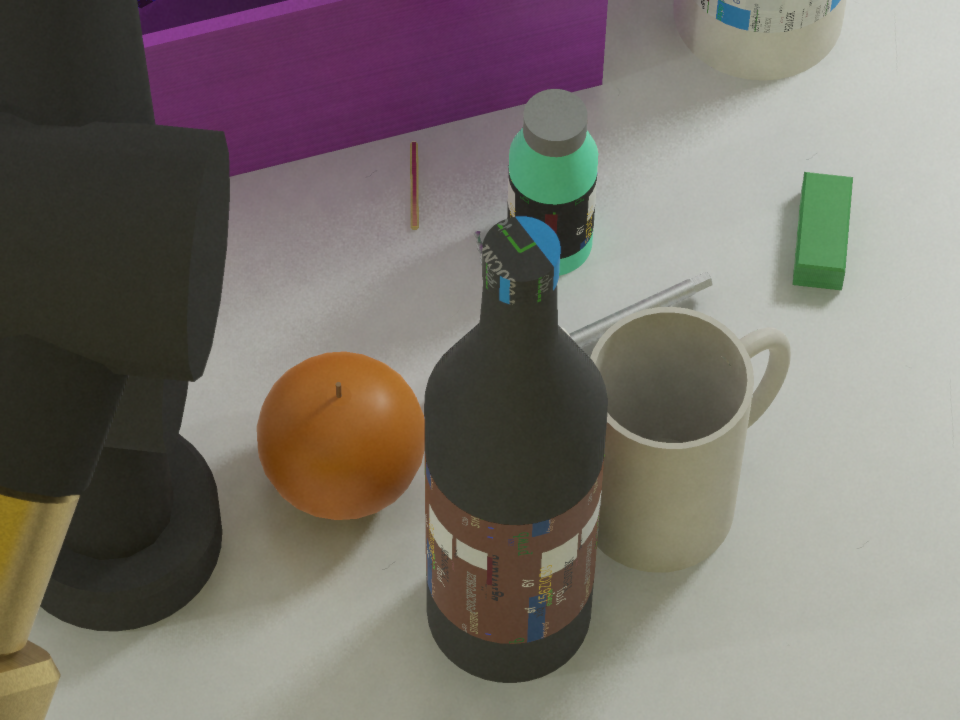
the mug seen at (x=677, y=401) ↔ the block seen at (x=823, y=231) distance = 13 centimetres.
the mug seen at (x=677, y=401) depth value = 152 centimetres.
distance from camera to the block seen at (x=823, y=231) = 160 centimetres.
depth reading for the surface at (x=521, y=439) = 132 centimetres.
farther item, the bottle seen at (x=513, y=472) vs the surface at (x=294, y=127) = The surface at (x=294, y=127).
